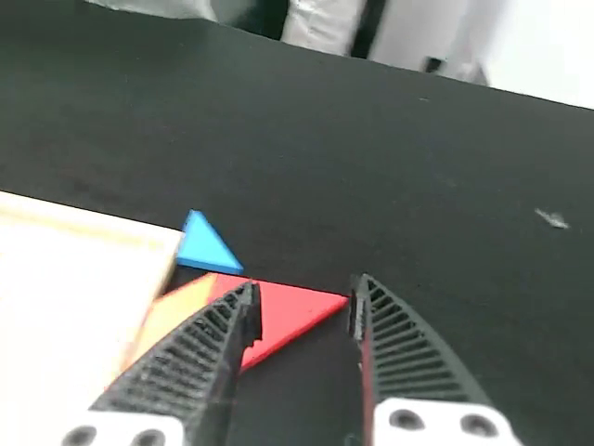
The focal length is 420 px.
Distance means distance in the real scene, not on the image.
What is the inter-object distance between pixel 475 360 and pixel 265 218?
0.13 m

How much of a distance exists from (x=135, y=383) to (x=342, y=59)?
0.35 m

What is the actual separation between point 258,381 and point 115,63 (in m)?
0.27

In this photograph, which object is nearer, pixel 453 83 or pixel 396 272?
pixel 396 272

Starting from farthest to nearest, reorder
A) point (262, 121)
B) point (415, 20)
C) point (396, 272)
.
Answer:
point (415, 20)
point (262, 121)
point (396, 272)

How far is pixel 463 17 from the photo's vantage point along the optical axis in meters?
1.47

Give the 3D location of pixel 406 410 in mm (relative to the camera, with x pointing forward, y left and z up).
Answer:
(76, -20, -34)

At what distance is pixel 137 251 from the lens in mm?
218

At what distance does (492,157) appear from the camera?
313mm

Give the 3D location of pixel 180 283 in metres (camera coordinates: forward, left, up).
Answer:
(0.215, 0.057, -0.034)

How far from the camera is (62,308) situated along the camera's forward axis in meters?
0.20

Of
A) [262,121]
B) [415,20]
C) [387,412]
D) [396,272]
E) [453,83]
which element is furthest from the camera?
[415,20]

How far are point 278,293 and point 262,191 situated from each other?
0.07m

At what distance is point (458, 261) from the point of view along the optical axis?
247 millimetres

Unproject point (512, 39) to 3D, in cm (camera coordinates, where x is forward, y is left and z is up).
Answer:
(116.3, -60.8, 48.7)

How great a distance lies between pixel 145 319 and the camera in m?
0.20

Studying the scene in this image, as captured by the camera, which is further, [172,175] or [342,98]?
[342,98]

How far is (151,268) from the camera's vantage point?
0.21m

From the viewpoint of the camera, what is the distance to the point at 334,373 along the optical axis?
0.20 metres

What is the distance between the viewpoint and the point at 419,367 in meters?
0.09

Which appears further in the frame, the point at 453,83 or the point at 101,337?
the point at 453,83

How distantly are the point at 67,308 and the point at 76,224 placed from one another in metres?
0.05

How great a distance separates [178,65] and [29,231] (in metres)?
0.18
